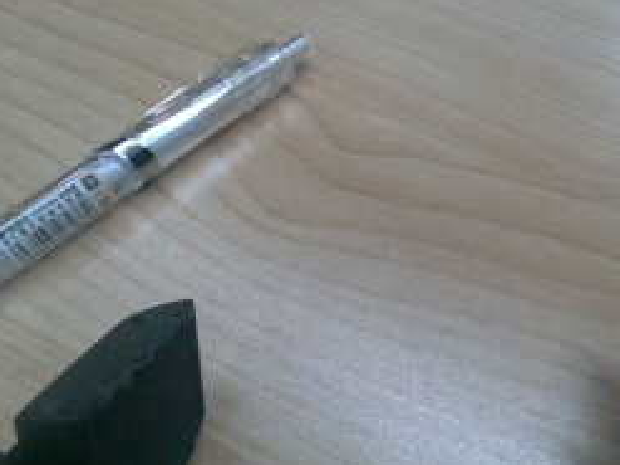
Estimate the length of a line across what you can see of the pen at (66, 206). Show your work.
True size ≈ 1.0 cm
Edge pixels: (52, 185), (81, 227)
Size in pixels = sqrt((81 - 52)^2 + (227 - 185)^2) = 51 px
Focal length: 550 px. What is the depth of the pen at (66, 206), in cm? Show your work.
Depth = focal length * true size / size in pixels = 550 * 1.0 / 51 = 10.8 cm
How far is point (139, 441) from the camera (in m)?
0.07
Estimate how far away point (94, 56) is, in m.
0.15
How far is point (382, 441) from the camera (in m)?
0.10
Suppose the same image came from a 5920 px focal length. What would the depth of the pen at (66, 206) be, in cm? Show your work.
Depth = focal length * true size / size in pixels = 5920 * 1.0 / 51 = 116.1 cm
